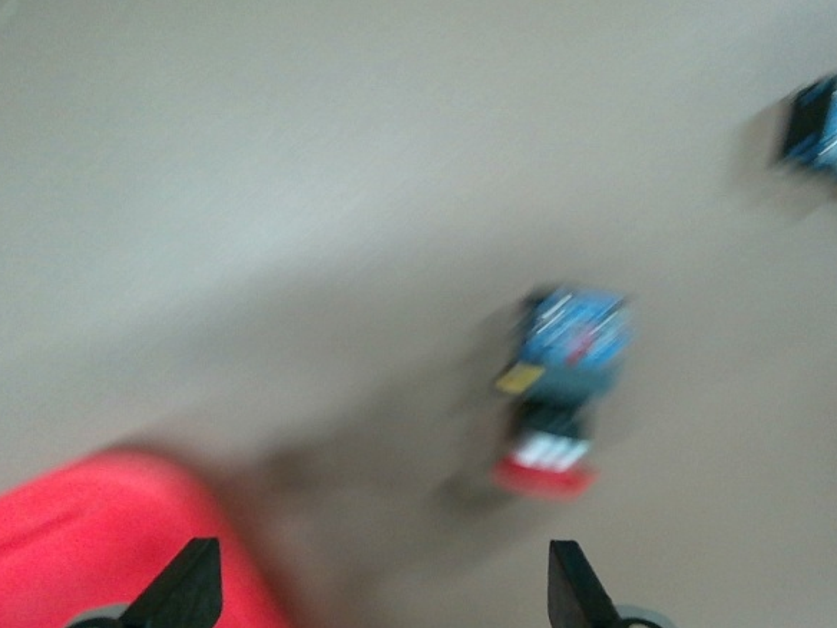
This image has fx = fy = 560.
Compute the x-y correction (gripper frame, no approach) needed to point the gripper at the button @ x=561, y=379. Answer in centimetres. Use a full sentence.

The in-plane displacement from the gripper axis to the button @ x=561, y=379 amounts to 6.5 centimetres to the right and 4.3 centimetres up.

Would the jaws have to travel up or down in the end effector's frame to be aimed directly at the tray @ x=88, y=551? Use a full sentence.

For pointing at the tray @ x=88, y=551, the required vertical shift in the end effector's frame is down.

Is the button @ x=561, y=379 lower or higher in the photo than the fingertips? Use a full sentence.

In the photo, the button @ x=561, y=379 appears higher than the fingertips.

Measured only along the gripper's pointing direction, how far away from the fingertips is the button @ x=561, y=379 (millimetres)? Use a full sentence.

Moving straight along its axis, the tool tip reaches the level of the button @ x=561, y=379 after 57 millimetres.

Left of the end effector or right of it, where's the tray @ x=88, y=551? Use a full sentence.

Relative to my fingers, the tray @ x=88, y=551 is on my left.

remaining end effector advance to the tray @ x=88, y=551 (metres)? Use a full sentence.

Along where the gripper points, the separation between its tips and the tray @ x=88, y=551 is 0.048 metres.

